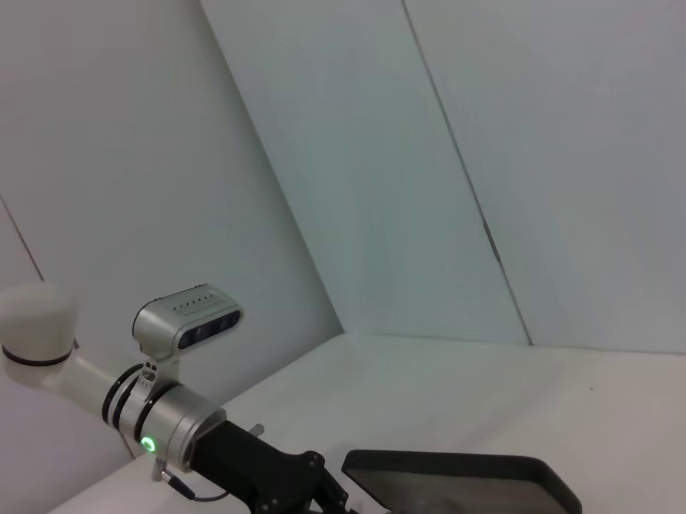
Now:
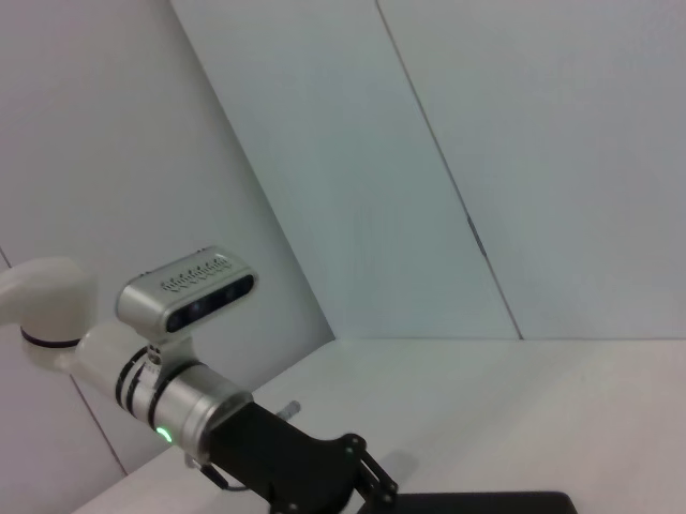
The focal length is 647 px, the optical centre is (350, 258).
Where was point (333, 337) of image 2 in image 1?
[342, 331]
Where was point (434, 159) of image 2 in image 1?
[453, 163]
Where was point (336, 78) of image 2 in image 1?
[358, 77]
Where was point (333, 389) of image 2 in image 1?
[342, 384]
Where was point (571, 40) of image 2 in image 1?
[598, 54]
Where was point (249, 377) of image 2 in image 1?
[256, 368]
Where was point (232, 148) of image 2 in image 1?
[250, 139]
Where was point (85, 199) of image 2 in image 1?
[104, 185]
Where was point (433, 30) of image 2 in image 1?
[459, 36]
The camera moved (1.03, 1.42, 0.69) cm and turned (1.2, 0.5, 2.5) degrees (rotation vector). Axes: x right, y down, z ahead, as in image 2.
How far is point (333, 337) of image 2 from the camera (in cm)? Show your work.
In image 1: (342, 331)
Lens distortion: small
Without the rotation = (342, 331) rotated by (-1.2, -0.5, -2.5) degrees = (340, 345)
Disparity in y = 345 - 337 = 8 px, too small to triangulate
Depth ≈ 110.2 cm
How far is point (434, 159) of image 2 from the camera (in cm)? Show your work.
In image 1: (453, 163)
Lens distortion: small
Without the rotation = (453, 163) rotated by (-1.2, -0.5, -2.5) degrees = (443, 173)
Disparity in y = 173 - 159 = 14 px
Pixels from centre = 173 - 258 = -85 px
Depth = (focal length * move down - pixels from centre * move ahead) / disparity = (647 * 1.42 - (-85) * 0.69) / 14 = (918.74 - (-58.65)) / 14 = 977.39 / 14 = 69.8 cm
